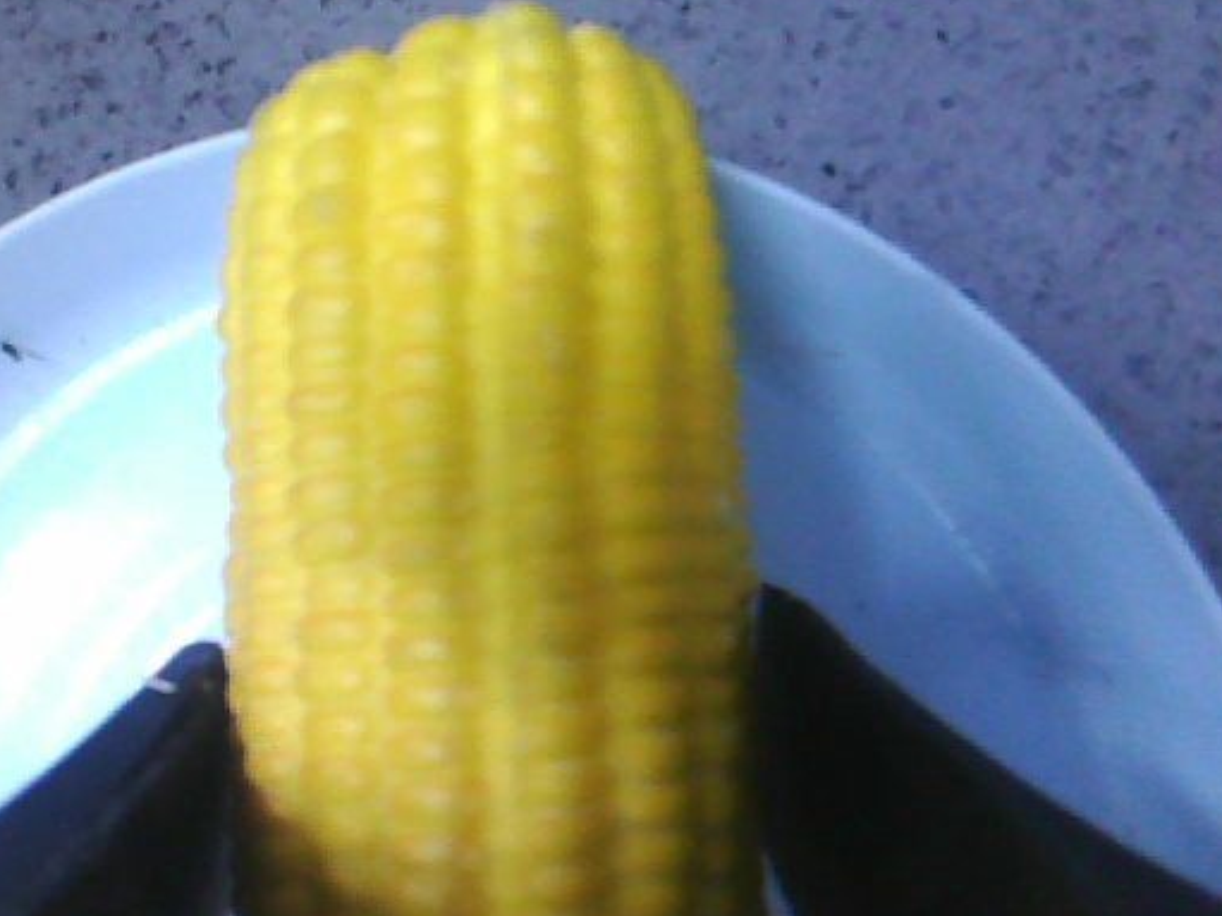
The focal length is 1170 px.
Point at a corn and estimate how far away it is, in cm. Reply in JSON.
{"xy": [493, 579], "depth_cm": 9.8}
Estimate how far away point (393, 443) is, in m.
0.10
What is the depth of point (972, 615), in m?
0.14
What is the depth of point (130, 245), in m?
0.14
